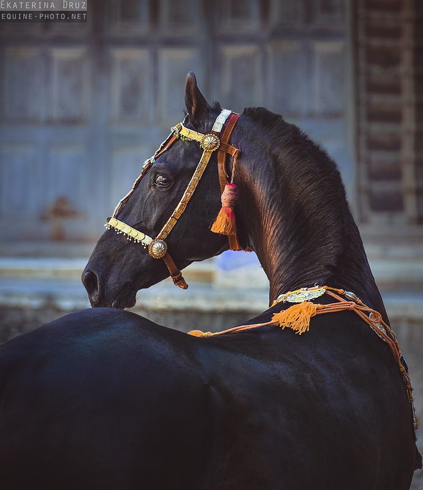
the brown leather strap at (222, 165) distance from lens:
2.52 metres
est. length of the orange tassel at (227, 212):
0.14 metres
